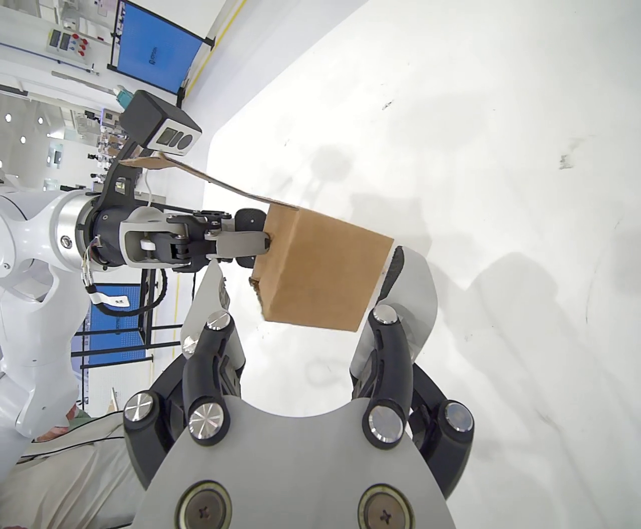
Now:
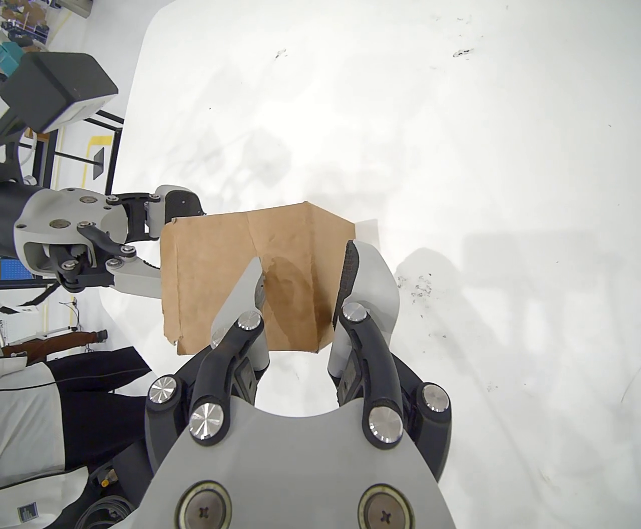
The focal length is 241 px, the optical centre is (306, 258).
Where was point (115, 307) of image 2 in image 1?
hidden
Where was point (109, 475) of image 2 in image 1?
out of view
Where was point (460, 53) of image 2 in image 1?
[386, 106]
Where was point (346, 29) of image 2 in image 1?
[321, 115]
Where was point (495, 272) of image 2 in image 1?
[442, 242]
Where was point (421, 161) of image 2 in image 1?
[378, 182]
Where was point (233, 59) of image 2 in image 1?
[262, 153]
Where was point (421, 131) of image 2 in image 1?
[374, 163]
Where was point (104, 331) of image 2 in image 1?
hidden
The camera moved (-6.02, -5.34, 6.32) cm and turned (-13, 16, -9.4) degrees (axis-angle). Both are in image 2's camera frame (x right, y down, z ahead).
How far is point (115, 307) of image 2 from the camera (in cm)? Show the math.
In image 1: hidden, so can't triangulate
Depth ≈ 46.3 cm
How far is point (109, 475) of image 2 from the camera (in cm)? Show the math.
In image 1: out of view, so can't triangulate
Depth ≈ 110.8 cm
